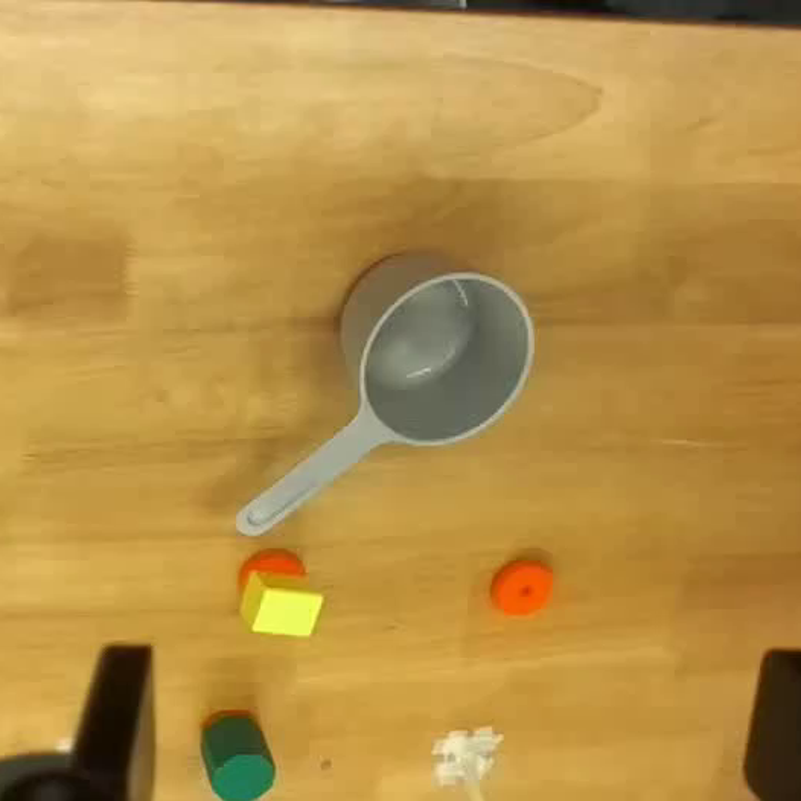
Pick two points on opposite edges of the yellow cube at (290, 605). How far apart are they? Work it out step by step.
Actual size ≈ 4.2 cm
Opposite edges: (243, 599), (320, 610)
Apparent size = √((320 - 243)² + (610 - 599)²) = 78 px
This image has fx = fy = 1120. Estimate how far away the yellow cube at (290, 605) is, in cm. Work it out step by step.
Distance from the camera = focal length · actual size / apparent size = 1120 · 4.2 / 78 = 60.3 cm
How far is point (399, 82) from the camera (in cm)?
51.0
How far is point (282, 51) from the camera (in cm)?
49.0
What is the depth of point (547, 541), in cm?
67.2
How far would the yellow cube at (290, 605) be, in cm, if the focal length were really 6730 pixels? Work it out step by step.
Distance from the camera = focal length · actual size / apparent size = 6730 · 4.2 / 78 = 362.4 cm
